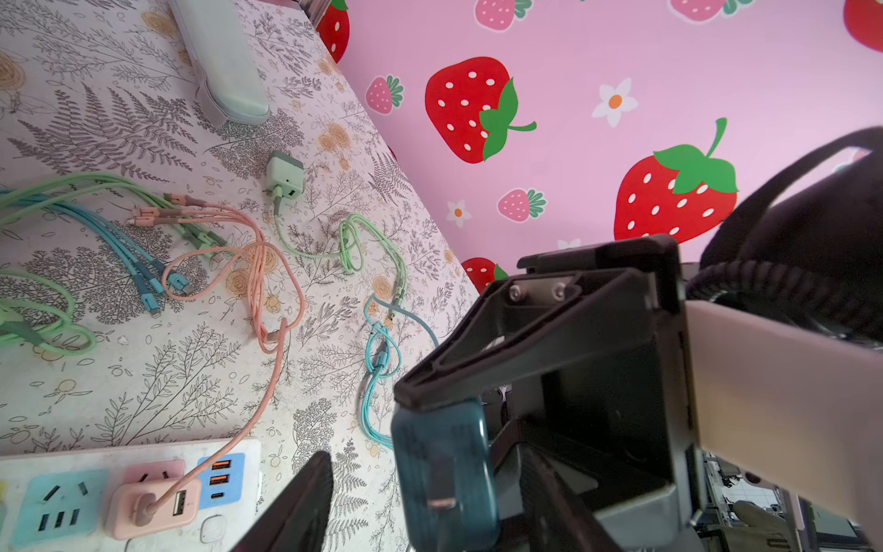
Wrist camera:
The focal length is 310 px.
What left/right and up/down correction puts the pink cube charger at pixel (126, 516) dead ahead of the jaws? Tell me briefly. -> Translate 17.5 cm left and 10.3 cm down.
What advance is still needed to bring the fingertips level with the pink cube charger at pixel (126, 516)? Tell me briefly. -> Around 4.5 cm to go.
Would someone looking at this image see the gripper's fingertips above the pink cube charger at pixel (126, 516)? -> Yes.
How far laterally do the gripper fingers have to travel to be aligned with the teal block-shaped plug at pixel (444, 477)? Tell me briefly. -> Probably 0.5 cm right.
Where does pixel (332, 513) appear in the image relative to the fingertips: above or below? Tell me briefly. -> Pixel (332, 513) appears below the fingertips in the image.
